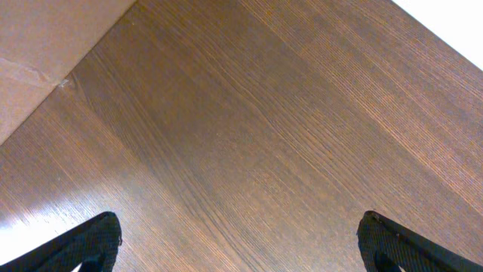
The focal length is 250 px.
Query: Left or right of the gripper: the cardboard seen at (53,29)?
Result: Left.
Query: In the wrist camera image, does the gripper need to move up or down to point straight at the cardboard seen at (53,29)?
Result: Up.
Query: How much reach is still needed along the approach axis to get level with the cardboard seen at (53,29) (inches)?
Result: 11 in.
